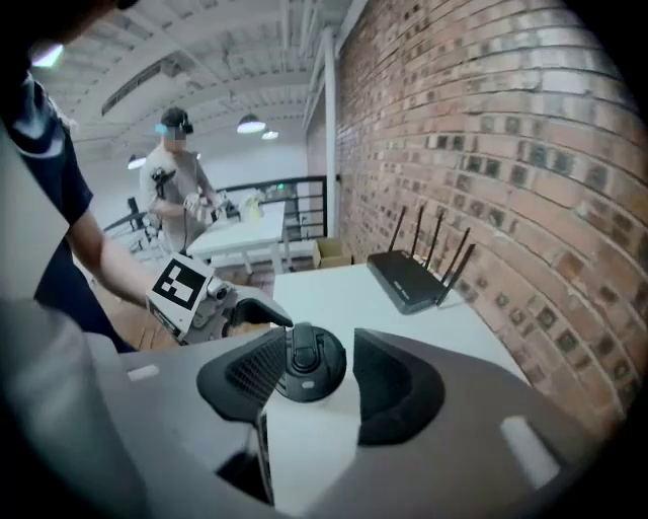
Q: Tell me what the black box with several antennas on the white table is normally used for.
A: It is normally used to provide a wireless network connection.
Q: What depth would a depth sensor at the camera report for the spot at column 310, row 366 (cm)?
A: 15.1 centimetres
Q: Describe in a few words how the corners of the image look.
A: Dark, with heavy vignetting
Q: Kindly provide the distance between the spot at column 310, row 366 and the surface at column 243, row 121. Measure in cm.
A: 317.9 centimetres
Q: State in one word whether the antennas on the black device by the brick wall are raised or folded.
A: Raised
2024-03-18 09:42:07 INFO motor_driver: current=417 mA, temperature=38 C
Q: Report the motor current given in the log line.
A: The motor current is 417 mA.
